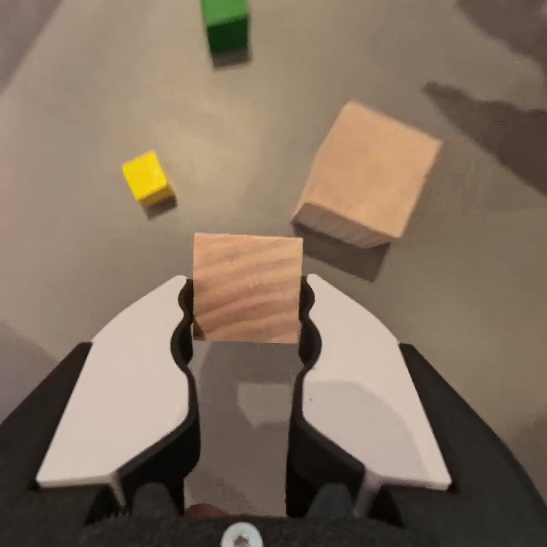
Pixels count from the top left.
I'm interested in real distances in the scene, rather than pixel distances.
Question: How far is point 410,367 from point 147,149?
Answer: about 20.0 centimeters

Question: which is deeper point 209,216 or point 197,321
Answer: point 209,216

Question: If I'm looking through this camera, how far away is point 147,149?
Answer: about 21.8 centimeters

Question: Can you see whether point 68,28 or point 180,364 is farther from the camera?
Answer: point 68,28

